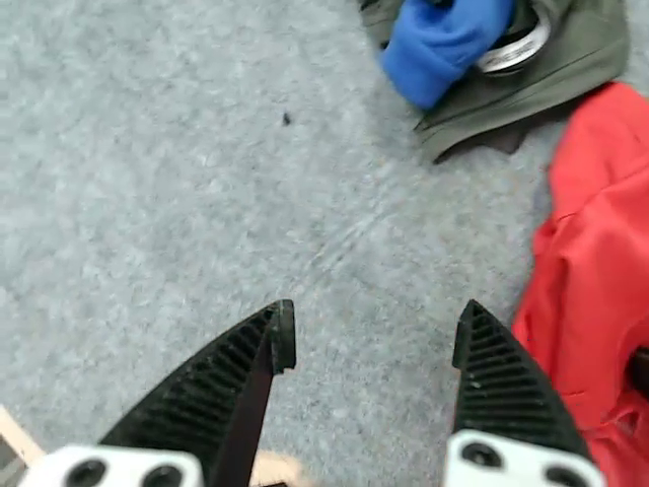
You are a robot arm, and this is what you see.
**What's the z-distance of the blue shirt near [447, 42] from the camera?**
203 millimeters

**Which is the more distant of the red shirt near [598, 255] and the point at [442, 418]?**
The point at [442, 418]

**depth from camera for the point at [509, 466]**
71 millimeters

